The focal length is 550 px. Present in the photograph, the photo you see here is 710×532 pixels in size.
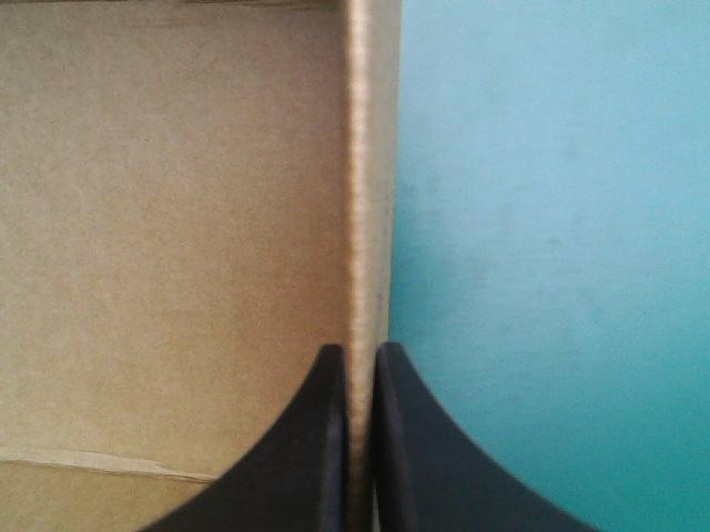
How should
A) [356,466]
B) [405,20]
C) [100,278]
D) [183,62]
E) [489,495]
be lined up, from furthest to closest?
[405,20] → [100,278] → [183,62] → [356,466] → [489,495]

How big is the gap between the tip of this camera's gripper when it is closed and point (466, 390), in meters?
0.142

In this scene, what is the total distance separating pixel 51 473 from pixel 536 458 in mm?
200

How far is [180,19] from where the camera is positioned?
0.152 meters

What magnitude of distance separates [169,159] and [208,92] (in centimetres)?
2.3

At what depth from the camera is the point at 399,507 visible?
0.215 feet

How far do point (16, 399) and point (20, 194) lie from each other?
0.077m

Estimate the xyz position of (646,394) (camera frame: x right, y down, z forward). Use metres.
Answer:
(0.131, 0.069, 0.248)

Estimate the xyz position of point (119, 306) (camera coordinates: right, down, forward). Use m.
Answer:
(-0.077, 0.022, 0.181)

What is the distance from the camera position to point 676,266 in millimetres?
243

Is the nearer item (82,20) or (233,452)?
(82,20)

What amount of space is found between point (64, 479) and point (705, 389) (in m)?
0.266

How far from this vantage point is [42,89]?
0.163m

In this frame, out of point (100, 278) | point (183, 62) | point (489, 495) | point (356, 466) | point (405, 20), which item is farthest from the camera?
point (405, 20)

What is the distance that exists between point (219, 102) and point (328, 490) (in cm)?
11.8

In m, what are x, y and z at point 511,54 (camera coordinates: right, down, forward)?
(0.068, -0.080, 0.238)

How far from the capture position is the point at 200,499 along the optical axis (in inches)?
2.55

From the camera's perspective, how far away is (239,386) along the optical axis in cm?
18.3

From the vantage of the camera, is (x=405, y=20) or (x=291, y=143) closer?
(x=291, y=143)

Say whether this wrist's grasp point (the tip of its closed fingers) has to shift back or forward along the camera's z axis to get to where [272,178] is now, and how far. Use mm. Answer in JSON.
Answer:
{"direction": "forward", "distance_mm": 38}

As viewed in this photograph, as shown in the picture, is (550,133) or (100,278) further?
(550,133)

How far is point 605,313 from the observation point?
246 millimetres

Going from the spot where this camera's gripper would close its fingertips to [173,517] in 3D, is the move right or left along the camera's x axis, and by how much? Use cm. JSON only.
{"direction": "left", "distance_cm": 2.1}

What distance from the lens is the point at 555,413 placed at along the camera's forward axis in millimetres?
250

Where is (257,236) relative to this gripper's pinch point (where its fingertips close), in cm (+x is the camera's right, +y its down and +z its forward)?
(-3.1, -3.3, 4.4)

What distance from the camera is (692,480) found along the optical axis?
250 mm

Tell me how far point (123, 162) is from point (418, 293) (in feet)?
0.450
